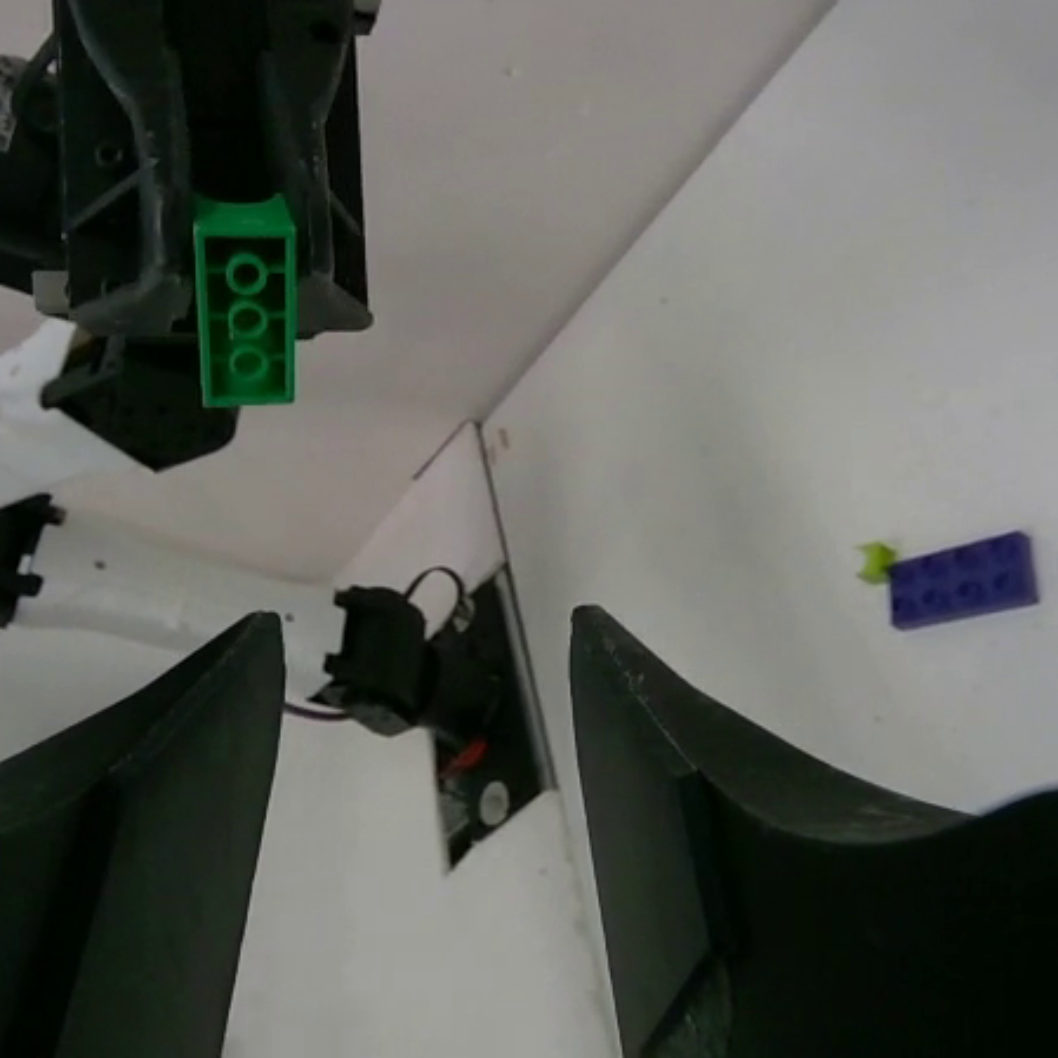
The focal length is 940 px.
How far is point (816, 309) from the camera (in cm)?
55.9
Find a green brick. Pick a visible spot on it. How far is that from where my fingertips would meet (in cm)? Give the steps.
Where the fingertips would meet: at (427, 627), depth ≈ 14.9 cm
Green brick: at (243, 241), depth ≈ 15.2 cm
Forward = object depth − fingertip depth = 15.2 − 14.9 = 0.3 cm
Right of the fingertips ≈ -3.0 cm
Down from the fingertips ≈ -6.2 cm
Total distance = √(forward² + right² + down²) = √(0.3² + (-3.0)² + (-6.2)²) = 6.9 cm
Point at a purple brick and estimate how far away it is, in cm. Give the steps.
Pixel: (986, 576)
Opposite edges: (891, 595), (1034, 566)
Size in the image = √((1034 − 891)² + (595 − 566)²) = 146 px
Physical size ≈ 6.2 cm
Distance from the camera = focal length × physical size ÷ size in the image = 940 × 6.2 ÷ 146 = 39.9 cm
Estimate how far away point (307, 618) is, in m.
0.600
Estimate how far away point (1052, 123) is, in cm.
46.5
